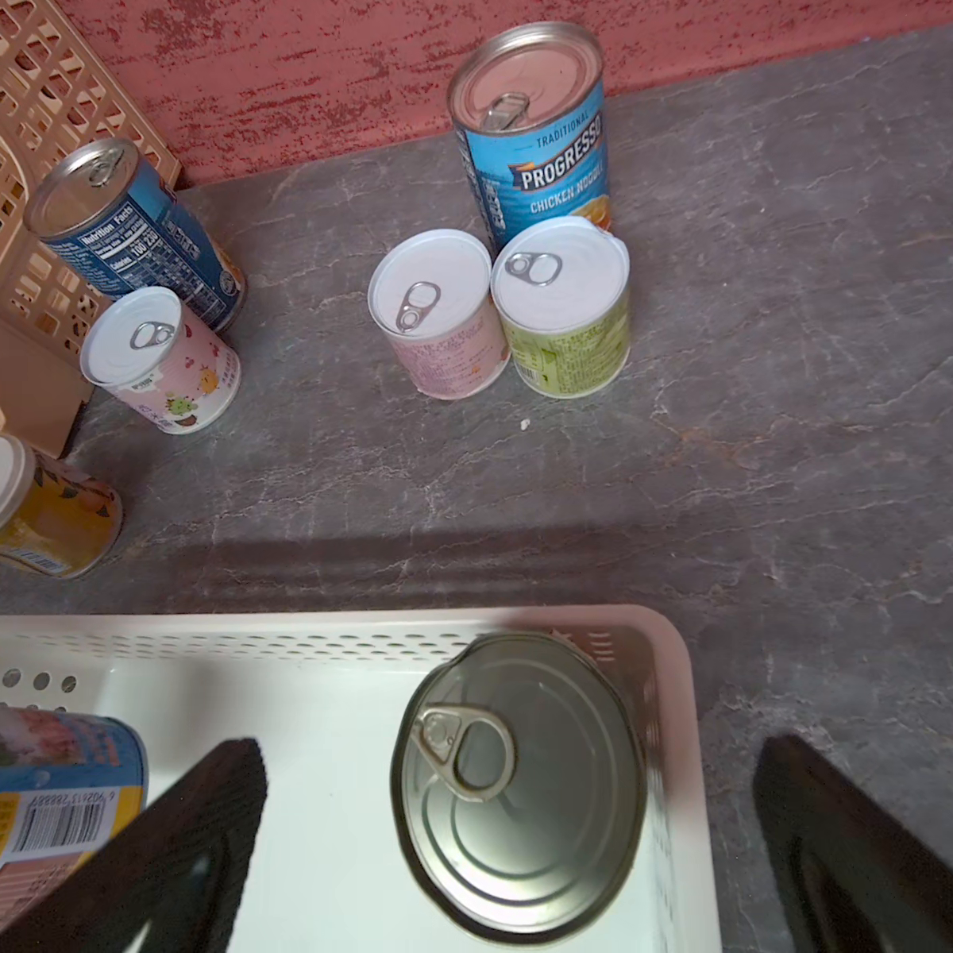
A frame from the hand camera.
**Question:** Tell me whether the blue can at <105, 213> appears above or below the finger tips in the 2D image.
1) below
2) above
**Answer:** 2

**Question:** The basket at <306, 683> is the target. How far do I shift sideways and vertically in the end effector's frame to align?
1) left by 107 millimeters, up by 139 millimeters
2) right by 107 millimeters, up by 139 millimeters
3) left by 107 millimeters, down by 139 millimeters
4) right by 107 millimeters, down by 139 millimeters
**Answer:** 3

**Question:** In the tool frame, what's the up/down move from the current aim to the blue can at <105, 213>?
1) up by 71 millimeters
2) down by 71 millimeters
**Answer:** 1

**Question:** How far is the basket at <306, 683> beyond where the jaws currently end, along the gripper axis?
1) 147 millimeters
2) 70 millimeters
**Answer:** 1

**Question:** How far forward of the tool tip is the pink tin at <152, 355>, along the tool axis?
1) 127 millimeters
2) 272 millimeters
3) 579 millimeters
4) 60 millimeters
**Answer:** 2

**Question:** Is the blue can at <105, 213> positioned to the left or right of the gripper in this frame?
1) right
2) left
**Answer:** 2

